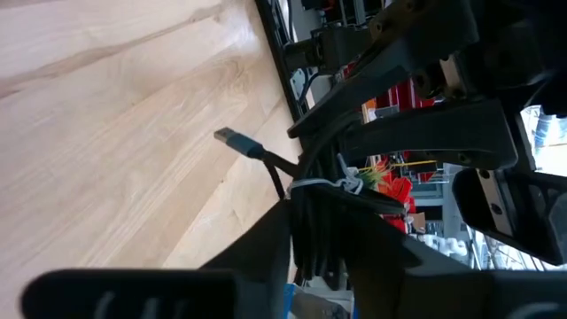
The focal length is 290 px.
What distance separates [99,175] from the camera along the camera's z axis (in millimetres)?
235

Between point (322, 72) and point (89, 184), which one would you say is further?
point (322, 72)

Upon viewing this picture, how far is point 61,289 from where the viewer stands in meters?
0.036

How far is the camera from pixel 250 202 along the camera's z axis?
0.451 metres

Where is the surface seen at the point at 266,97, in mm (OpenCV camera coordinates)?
(-33, -120, 540)

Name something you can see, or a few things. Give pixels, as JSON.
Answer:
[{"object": "zip tie", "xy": [330, 184]}]

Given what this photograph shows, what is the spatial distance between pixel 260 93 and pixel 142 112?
0.271m

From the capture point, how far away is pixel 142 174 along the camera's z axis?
273 millimetres

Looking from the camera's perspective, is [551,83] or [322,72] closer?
[551,83]

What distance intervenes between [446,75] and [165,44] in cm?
29.1

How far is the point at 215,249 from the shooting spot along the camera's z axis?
36.2 cm

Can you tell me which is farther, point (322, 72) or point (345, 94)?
point (322, 72)

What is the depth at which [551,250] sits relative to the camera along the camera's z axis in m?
0.125

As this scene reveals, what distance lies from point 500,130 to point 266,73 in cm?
47.8

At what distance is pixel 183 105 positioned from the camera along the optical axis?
33.5 centimetres

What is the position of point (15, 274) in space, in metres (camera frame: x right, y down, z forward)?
(-0.170, 0.071, 0.180)

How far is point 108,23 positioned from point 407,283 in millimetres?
309

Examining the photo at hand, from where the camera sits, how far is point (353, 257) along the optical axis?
0.283ft
